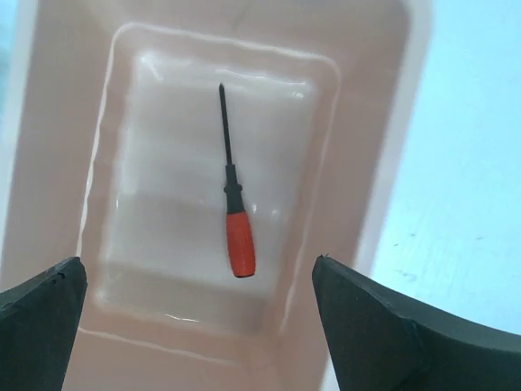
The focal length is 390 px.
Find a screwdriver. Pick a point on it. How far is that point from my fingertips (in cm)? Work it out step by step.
Where the fingertips would meet: pixel (200, 266), depth ~ 14.9 cm
Screwdriver: pixel (236, 220), depth ~ 34.7 cm
Ahead = object depth - fingertip depth = 34.7 - 14.9 = 19.8 cm
Right of the fingertips ~ 3.0 cm
Down from the fingertips ~ -1.7 cm
Total distance = sqrt(ahead**2 + right**2 + down**2) = sqrt(19.8**2 + 3.0**2 + (-1.7)**2) = 20.1 cm
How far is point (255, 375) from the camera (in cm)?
33.0
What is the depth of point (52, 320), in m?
0.117
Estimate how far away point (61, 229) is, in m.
0.293
